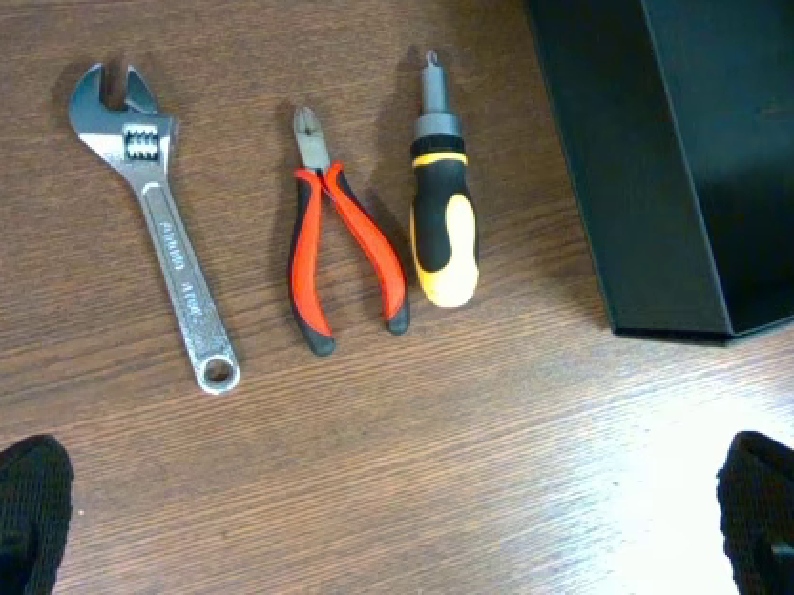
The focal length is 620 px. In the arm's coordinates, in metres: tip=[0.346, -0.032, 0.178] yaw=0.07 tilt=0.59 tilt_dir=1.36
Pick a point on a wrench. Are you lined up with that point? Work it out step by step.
Wrench: at (161, 222)
Spot straight below the gripper: (331, 369)
Gap right in the picture ≈ -0.075 m
Gap up in the picture ≈ 0.063 m
Picture right, in the arm's axes = (cos(yaw), sin(yaw)) = (cos(0.07), sin(0.07)) = (0.998, 0.070)
Picture up, in the arm's axes = (-sin(yaw), cos(yaw)) = (-0.070, 0.998)
Move = gap right * picture right + gap up * picture up = -0.075 * (0.998, 0.070) + 0.063 * (-0.070, 0.998) = (-0.079, 0.058) m
Target = tip + move = (0.346, -0.032) + (-0.079, 0.058) = (0.267, 0.026) m
Length of the move = sqrt((-0.079)^2 + 0.058^2) = 0.098 m
Lined up (within 0.02 m)? 0.098 >= 0.02, so no
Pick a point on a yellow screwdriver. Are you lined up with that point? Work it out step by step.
Yellow screwdriver: at (438, 222)
Spot straight below the gripper: (331, 369)
Gap right in the picture ≈ 0.043 m
Gap up in the picture ≈ 0.064 m
Picture right, in the arm's axes = (cos(yaw), sin(yaw)) = (cos(0.07), sin(0.07)) = (0.998, 0.070)
Picture up, in the arm's axes = (-sin(yaw), cos(yaw)) = (-0.070, 0.998)
Move = gap right * picture right + gap up * picture up = 0.043 * (0.998, 0.070) + 0.064 * (-0.070, 0.998) = (0.038, 0.067) m
Target = tip + move = (0.346, -0.032) + (0.038, 0.067) = (0.384, 0.035) m
Length of the move = sqrt(0.038^2 + 0.067^2) = 0.077 m
Lined up (within 0.02 m)? 0.077 >= 0.02, so no
